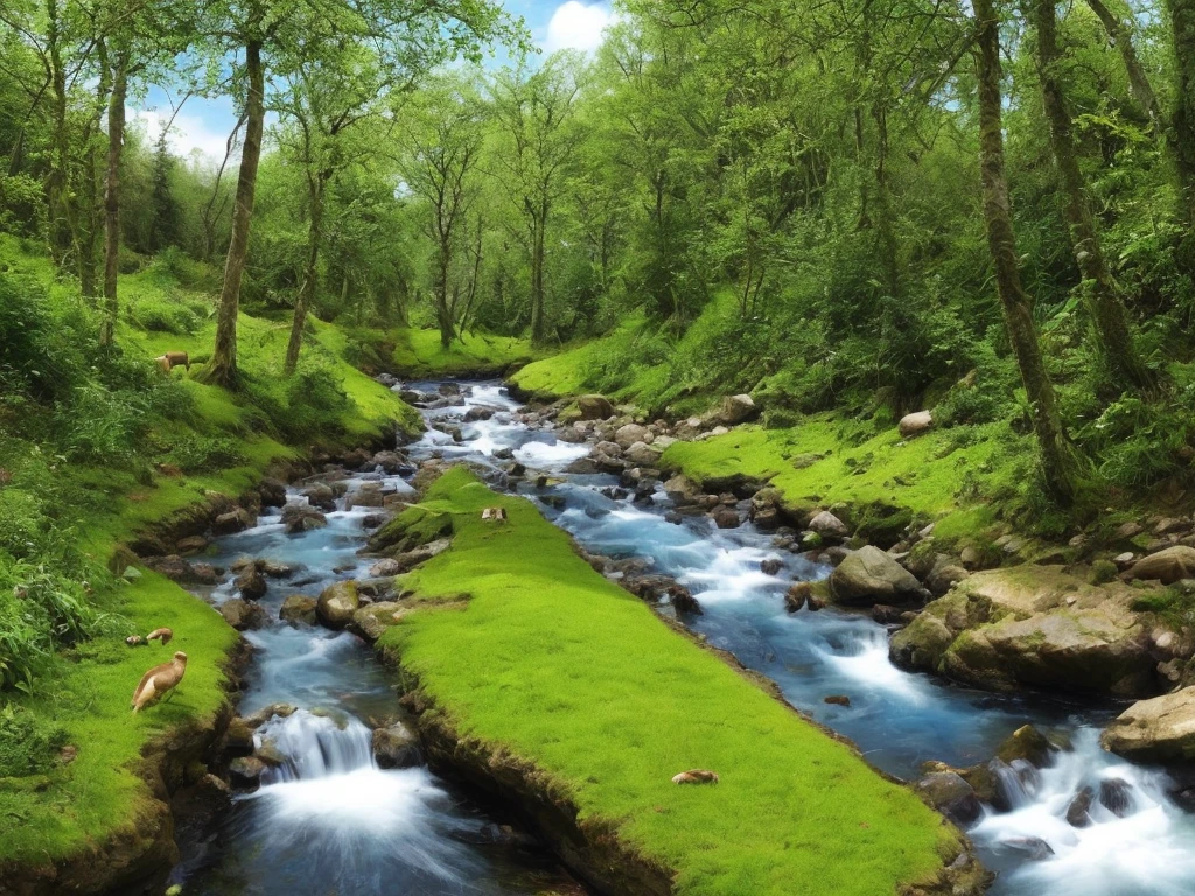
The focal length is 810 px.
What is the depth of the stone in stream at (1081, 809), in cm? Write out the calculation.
Edges: (1084, 786), (1077, 827)
Actual size ≈ 39.0 cm
Size in pixels = √((1084 - 1077)² + (827 - 786)²) = 42 px
Distance = focal length × actual size / size in pixels = 810 × 39.0 / 42 = 752.1 cm
